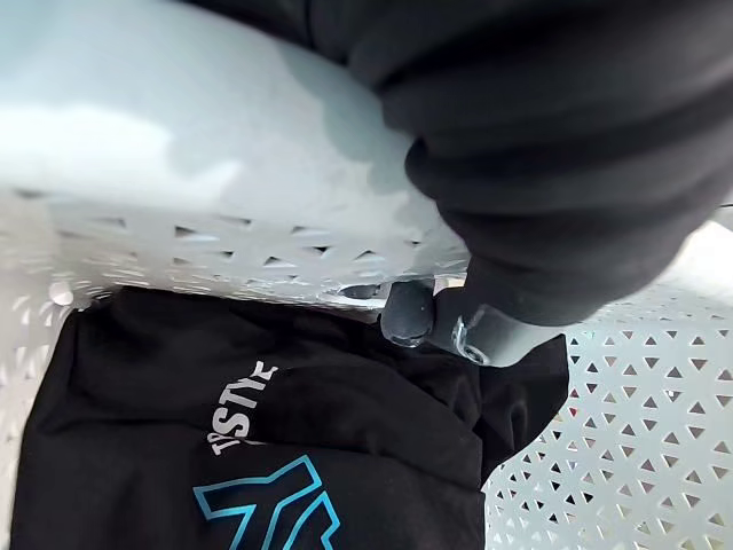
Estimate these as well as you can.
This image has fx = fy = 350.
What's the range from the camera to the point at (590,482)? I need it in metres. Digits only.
0.222

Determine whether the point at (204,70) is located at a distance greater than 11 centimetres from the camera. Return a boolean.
false

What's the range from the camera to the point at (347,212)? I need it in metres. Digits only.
0.065

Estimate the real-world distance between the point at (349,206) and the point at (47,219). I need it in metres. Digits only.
0.061

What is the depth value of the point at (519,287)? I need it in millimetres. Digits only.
73

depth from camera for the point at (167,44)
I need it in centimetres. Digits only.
4.2

